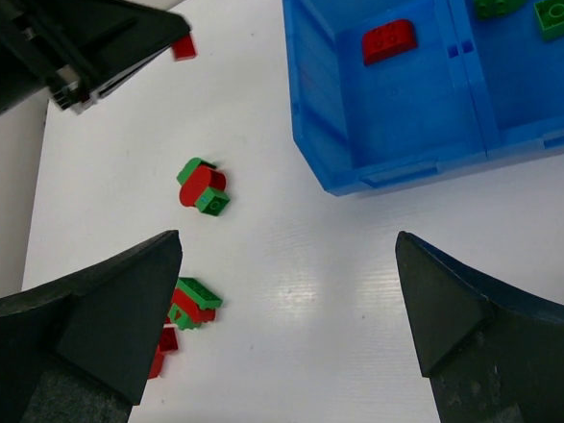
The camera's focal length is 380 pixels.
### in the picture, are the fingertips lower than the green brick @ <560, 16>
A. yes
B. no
A.

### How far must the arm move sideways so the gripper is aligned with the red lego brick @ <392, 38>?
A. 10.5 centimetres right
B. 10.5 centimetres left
A.

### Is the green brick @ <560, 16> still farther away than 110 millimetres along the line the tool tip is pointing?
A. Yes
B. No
A.

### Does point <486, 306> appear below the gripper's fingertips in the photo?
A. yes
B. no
A.

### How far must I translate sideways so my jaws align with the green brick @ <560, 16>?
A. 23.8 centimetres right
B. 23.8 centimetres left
A.

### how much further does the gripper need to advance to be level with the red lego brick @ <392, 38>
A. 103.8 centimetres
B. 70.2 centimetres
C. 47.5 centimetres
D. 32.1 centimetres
D.

